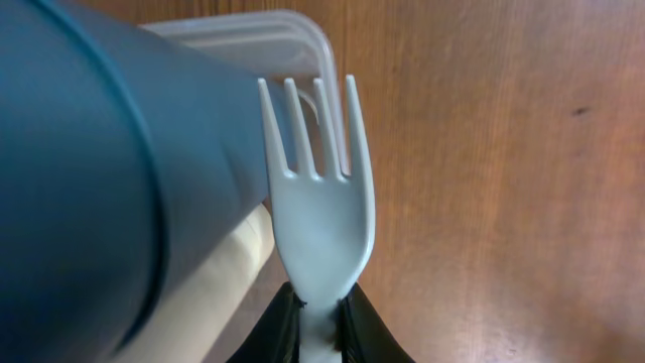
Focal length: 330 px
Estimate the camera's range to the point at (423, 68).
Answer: 20.7 centimeters from the camera.
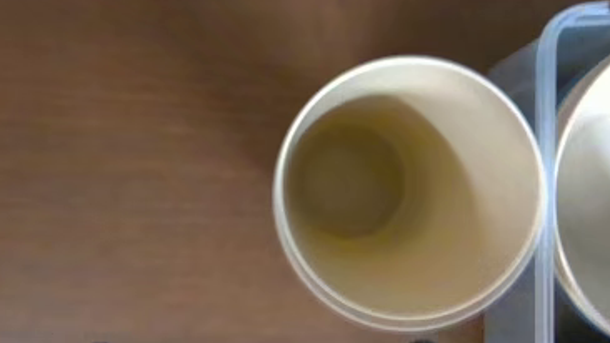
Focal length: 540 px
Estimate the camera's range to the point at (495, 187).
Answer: 20.8 centimeters from the camera.
